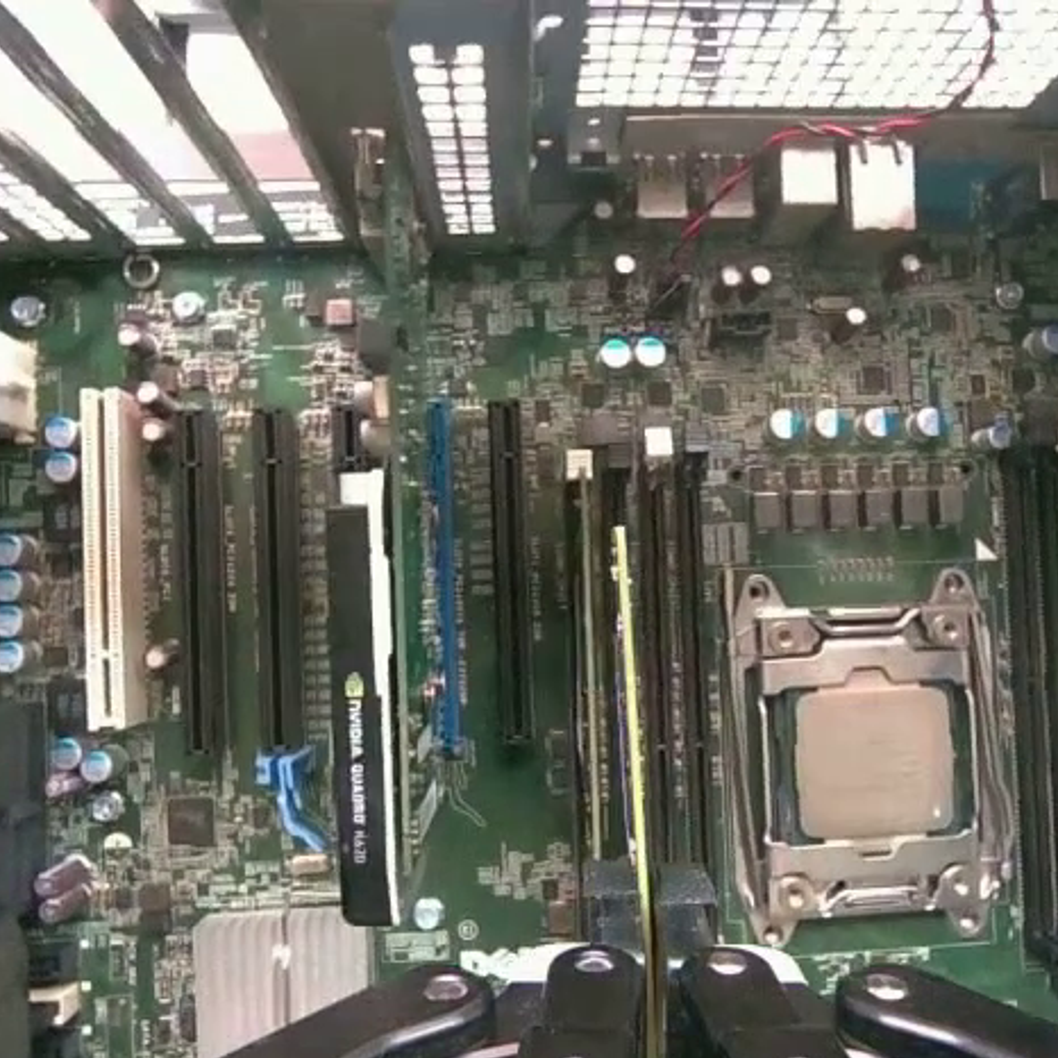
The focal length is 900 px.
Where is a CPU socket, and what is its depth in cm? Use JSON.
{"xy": [866, 766], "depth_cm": 24.2}
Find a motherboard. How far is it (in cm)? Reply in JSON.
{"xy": [825, 477], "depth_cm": 25.0}
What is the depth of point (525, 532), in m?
0.244
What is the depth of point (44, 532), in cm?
23.4
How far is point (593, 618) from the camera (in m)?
0.239
